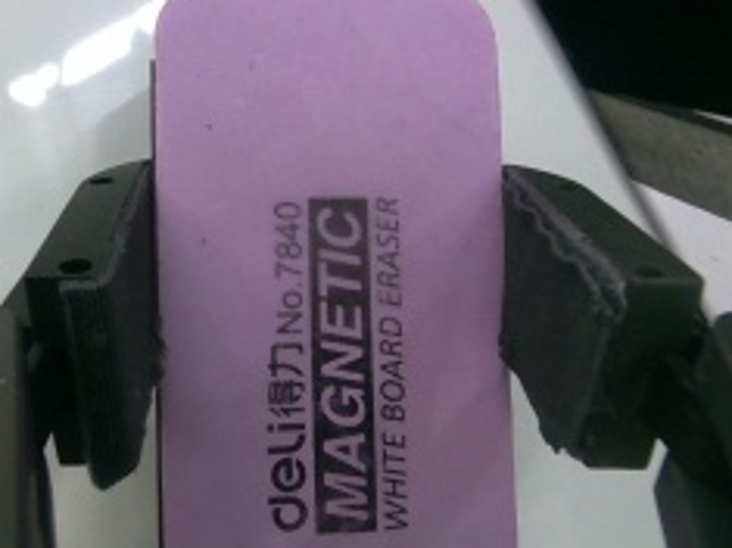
Could you check if the purple eraser at (x=331, y=344) is closer to the camera than 20 cm? Yes
Could you check if the spot at (x=596, y=288) is closer to the camera than 10 cm? Yes
Could you check if the spot at (x=182, y=122) is closer to the camera than 5 cm? No
Could you check if the spot at (x=437, y=101) is closer to the camera than 8 cm? No
Could you check if the spot at (x=702, y=365) is closer to the camera than 6 cm? No
